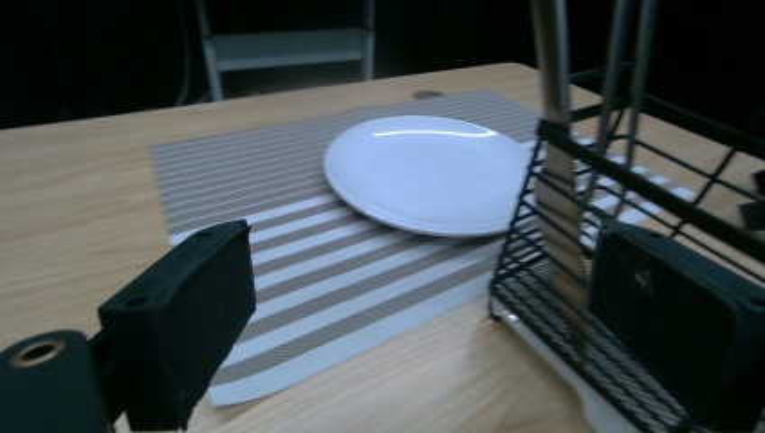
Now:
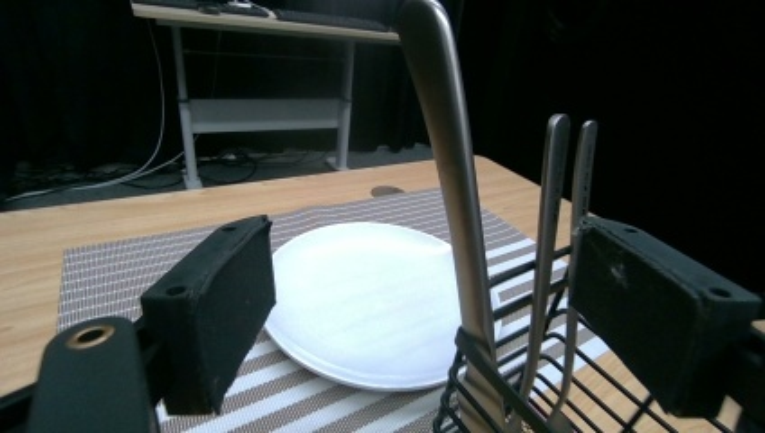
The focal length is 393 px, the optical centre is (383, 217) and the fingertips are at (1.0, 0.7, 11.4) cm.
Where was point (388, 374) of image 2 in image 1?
[455, 225]
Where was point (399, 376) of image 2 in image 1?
[467, 225]
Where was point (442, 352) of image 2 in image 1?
[501, 209]
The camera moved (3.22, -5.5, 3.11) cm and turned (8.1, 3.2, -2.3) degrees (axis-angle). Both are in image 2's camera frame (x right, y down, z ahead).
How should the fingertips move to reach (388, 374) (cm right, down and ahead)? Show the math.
Same point in image 1: (455, 225)
Lens distortion: small
With the camera's turn undone = (455, 225) rotated by (-8.1, -3.2, 2.3) degrees = (432, 283)
Disparity in y = 283 − 374 = -91 px
Pixels from centre = 283 − 217 = 66 px
Depth = (focal length × move down − pixels from centre × move ahead) ÷ disparity = (393 × (-5.5) − 66 × 3.11) ÷ (-91) = (-2161.5 − 205.26) ÷ (-91) = -2366.76 ÷ (-91) = 26.0 cm
Right of the camera = (x − centre x) × depth ÷ focal length = (388 − 383) × 26.0 ÷ 393 = 0.3 cm
Down from the camera = (y − centre y) × depth ÷ focal length = (374 − 217) × 26.0 ÷ 393 = 10.4 cm
From the fingertips = (right, down, depth) − fingertips = (0.3, 10.4, 26.0) − (1.0, 0.7, 11.4) = (-0.7, 9.7, 14.6) cm
Is that point where the fingertips would close? no
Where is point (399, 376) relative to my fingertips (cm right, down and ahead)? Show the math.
Same point in image 1: (467, 225)
Lens distortion: small
With the camera's turn undone = (467, 225) rotated by (-8.1, -3.2, 2.3) degrees = (444, 284)
Disparity in y = 284 − 376 = -92 px
Pixels from centre = 284 − 217 = 67 px
Depth = (focal length × move down − pixels from centre × move ahead) ÷ disparity = (393 × (-5.5) − 67 × 3.11) ÷ (-92) = (-2161.5 − 208.37) ÷ (-92) = -2369.87 ÷ (-92) = 25.8 cm
Right of the camera = (x − centre x) × depth ÷ focal length = (399 − 383) × 25.8 ÷ 393 = 1.1 cm
Down from the camera = (y − centre y) × depth ÷ focal length = (376 − 217) × 25.8 ÷ 393 = 10.4 cm
From the fingertips = (right, down, depth) − fingertips = (1.1, 10.4, 25.8) − (1.0, 0.7, 11.4) = (0.1, 9.7, 14.4) cm
Is that point where the fingertips would close? no
